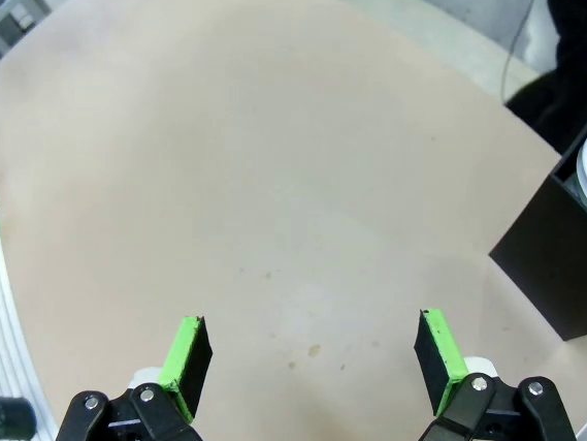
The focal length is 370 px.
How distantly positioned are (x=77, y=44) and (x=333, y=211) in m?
0.610

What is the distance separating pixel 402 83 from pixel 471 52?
145.5 centimetres

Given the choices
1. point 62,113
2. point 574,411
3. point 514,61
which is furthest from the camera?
point 514,61

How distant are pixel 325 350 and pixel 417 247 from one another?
119 mm

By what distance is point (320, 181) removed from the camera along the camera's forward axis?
0.363m

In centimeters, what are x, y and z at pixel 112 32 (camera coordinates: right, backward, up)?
(-32.7, -57.0, 34.3)

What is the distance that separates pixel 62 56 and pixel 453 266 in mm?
746

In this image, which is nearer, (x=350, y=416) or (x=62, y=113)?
(x=350, y=416)

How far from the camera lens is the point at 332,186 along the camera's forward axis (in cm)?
35.8

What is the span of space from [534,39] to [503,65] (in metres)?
0.337

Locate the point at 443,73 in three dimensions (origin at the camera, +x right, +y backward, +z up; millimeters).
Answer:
(172, -388, 169)

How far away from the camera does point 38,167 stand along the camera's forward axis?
1.535 ft

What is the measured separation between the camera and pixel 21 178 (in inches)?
18.56

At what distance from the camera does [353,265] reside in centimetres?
32.4

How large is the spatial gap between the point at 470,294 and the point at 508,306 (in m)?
0.036

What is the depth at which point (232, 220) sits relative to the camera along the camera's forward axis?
0.364 m

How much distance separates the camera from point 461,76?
0.382 meters

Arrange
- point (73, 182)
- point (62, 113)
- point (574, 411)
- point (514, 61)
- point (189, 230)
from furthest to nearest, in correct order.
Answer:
point (514, 61)
point (62, 113)
point (73, 182)
point (189, 230)
point (574, 411)

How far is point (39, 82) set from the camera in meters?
0.570

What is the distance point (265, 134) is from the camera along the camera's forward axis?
39.8cm

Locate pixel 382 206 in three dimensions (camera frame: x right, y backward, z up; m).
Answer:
(0.082, -0.340, 0.013)

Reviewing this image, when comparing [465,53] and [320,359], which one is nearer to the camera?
[320,359]

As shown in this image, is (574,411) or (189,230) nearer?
(574,411)
